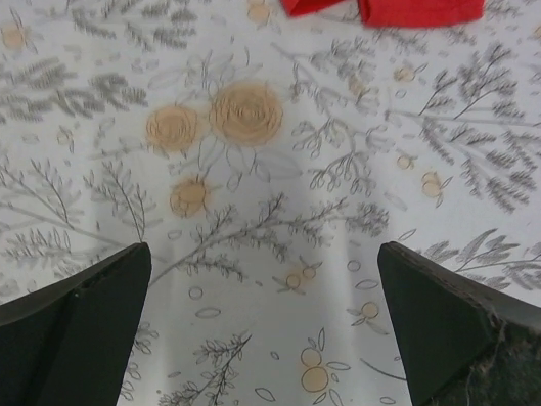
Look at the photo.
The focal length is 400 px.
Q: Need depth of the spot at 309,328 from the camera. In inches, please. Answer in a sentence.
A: The estimated depth of the spot at 309,328 from the camera is 8 inches.
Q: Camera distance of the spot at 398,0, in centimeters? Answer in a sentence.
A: In this image, the depth of the spot at 398,0 is roughly 23 centimeters.
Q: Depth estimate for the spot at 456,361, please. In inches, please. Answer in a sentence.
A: The range from the camera to the spot at 456,361 is 4 inches.
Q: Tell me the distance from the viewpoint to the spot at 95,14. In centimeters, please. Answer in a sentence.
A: The camera sees the spot at 95,14 at a depth of 23 centimeters.
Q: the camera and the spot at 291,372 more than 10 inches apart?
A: Nope.
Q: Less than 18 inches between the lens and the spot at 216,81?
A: Yep.
